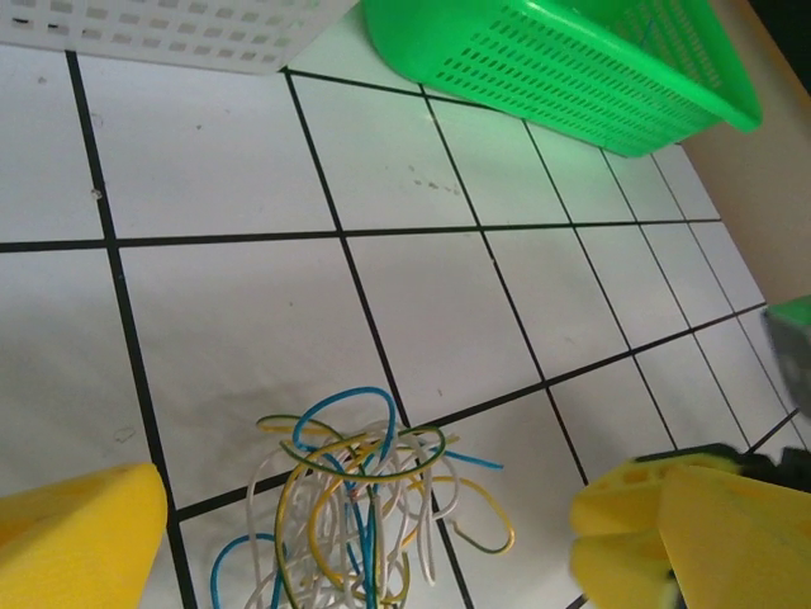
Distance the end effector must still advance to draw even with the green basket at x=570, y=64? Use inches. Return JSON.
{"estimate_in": 10.9}
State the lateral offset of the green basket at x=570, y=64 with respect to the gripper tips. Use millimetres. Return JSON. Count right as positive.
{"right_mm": 102}
